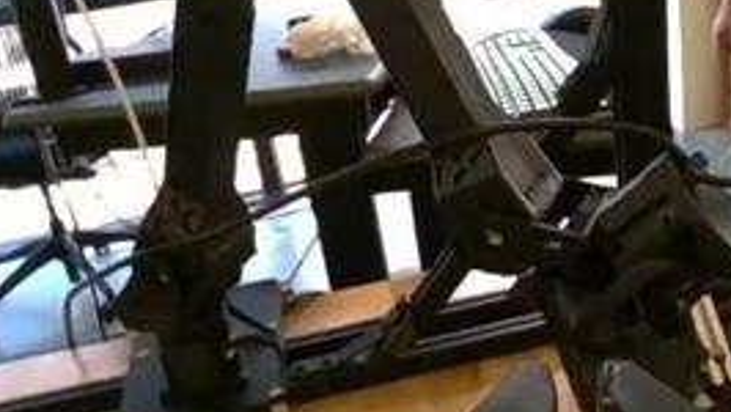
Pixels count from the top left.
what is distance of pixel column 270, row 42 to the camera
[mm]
1280 millimetres.

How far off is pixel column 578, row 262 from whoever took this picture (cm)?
51.0 centimetres.

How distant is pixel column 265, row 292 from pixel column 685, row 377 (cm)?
44.4 centimetres.

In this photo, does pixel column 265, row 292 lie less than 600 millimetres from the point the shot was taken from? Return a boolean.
False

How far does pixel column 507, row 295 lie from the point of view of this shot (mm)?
785 millimetres.

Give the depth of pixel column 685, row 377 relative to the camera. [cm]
49.8 centimetres.

